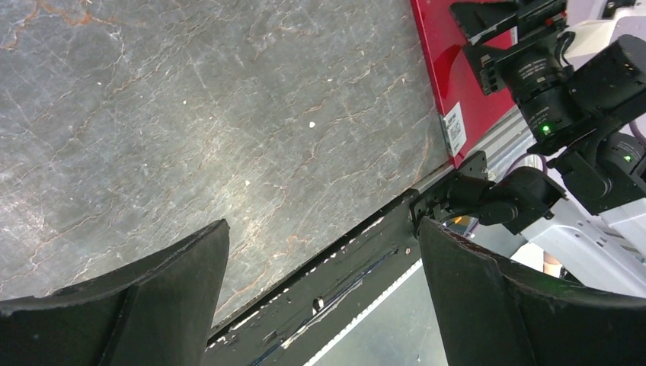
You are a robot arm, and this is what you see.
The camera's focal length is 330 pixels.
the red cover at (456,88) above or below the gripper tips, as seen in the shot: above
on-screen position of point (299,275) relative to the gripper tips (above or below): below
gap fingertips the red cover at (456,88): 17.2 in
